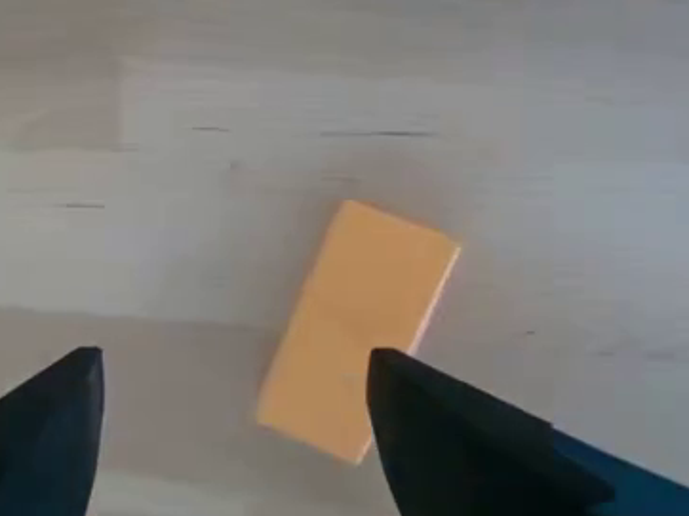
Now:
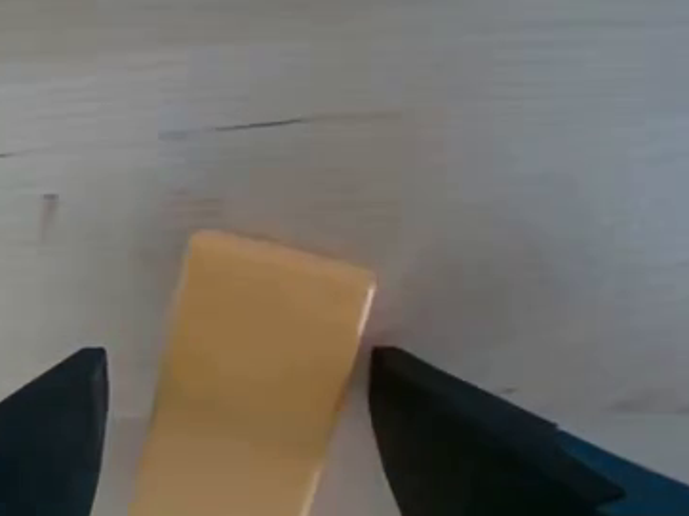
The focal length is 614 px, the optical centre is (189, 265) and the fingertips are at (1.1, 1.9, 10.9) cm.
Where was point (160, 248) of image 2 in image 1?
[310, 209]
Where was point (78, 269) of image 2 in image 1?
[247, 216]
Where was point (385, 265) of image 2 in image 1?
[468, 236]
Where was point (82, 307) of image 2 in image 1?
[245, 242]
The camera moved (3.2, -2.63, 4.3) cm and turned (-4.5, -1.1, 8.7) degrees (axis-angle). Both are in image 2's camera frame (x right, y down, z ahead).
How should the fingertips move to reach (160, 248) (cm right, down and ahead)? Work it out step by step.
Same point in image 1: (310, 209)
Lens distortion: small
With the camera's turn undone = (310, 209) rotated by (4.5, 1.1, -8.7) degrees = (310, 141)
Parallax in x = 310 − 160 = 150 px
Pixels from centre = 310 − 189 = 121 px
Depth = (focal length × move right − pixels from centre × move ahead) / parallax = (614 × 3.2 − 121 × 4.3) / 150 = (1964.8 − 520.3) / 150 = 1444.5 / 150 = 9.6 cm
Right of the camera = (x − centre x) × depth / focal length = (160 − 189) × 9.6 / 614 = -0.5 cm
Down from the camera = (y − centre y) × depth / focal length = (248 − 265) × 9.6 / 614 = -0.3 cm
Offset = (right, down, depth) − fingertips = (-0.5, -0.3, 9.6) − (1.1, 1.9, 10.9) = (-1.6, -2.2, -1.3) cm
Would the fingertips close on that exact spot? no
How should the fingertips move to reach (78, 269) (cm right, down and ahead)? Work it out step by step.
Same point in image 1: (247, 216)
Lens distortion: small
With the camera's turn undone = (247, 216) rotated by (4.5, 1.1, -8.7) degrees = (248, 158)
Parallax in x = 248 − 78 = 170 px
Pixels from centre = 248 − 189 = 59 px
Depth = (focal length × move right − pixels from centre × move ahead) / parallax = (614 × 3.2 − 59 × 4.3) / 170 = (1964.8 − 253.7) / 170 = 1711.1 / 170 = 10.1 cm
Right of the camera = (x − centre x) × depth / focal length = (78 − 189) × 10.1 / 614 = -1.8 cm
Down from the camera = (y − centre y) × depth / focal length = (269 − 265) × 10.1 / 614 = 0.1 cm
Offset = (right, down, depth) − fingertips = (-1.8, 0.1, 10.1) − (1.1, 1.9, 10.9) = (-2.9, -1.8, -0.8) cm
Would the fingertips close on that exact spot? no
